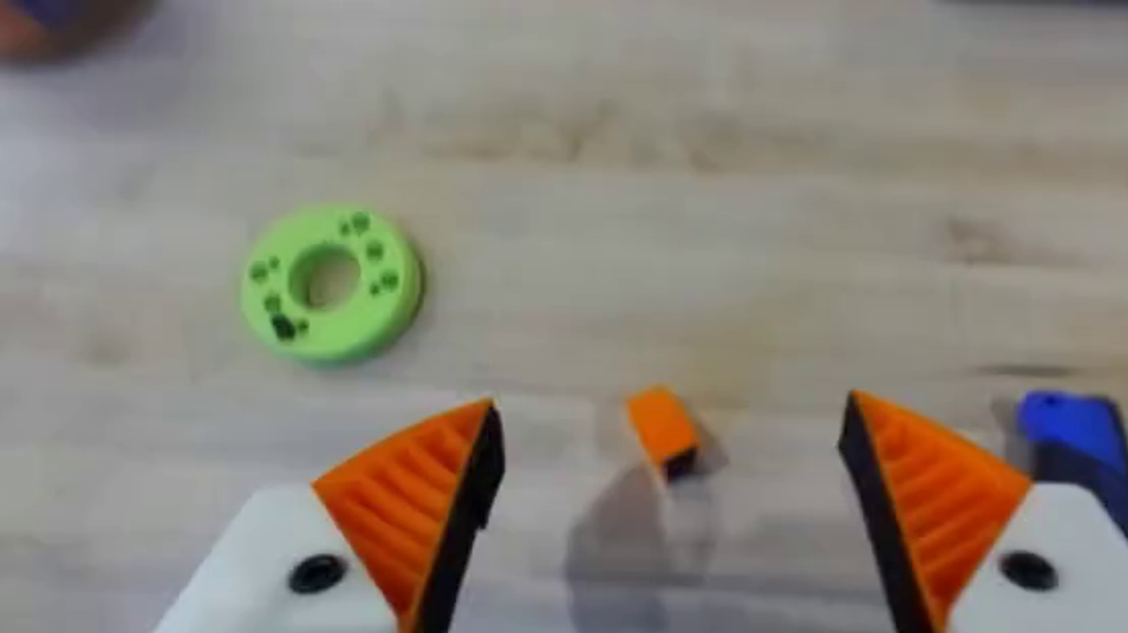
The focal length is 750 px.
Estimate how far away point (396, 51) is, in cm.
44.9
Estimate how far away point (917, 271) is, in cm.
39.9
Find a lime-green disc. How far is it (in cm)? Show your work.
Position in the image: (341, 332)
Edges: (243, 283), (422, 283)
Size in the image = 422 − 243 = 179 px
Real size ≈ 9.2 cm
Depth = focal length × real size ÷ size in the image = 750 × 9.2 ÷ 179 = 38.5 cm
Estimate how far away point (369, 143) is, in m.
0.431
